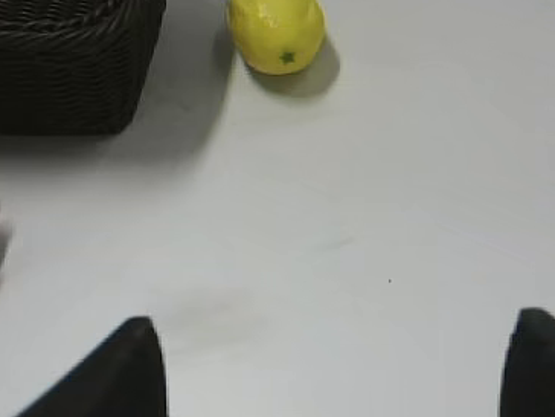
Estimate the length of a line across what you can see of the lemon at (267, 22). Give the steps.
True span: about 6.2 cm
Opposite edges: (230, 35), (319, 5)
Span in pixels = sqrt((319 - 230)^2 + (35 - 5)^2) = 94 px
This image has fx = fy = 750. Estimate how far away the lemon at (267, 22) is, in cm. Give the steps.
Distance from the camera = focal length * true span / span in pixels = 750 * 6.2 / 94 = 49.5 cm
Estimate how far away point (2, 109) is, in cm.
47.1
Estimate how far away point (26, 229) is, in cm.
45.6
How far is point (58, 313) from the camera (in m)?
0.42
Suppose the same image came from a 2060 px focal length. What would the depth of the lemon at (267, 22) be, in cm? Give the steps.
Distance from the camera = focal length * true span / span in pixels = 2060 * 6.2 / 94 = 135.9 cm
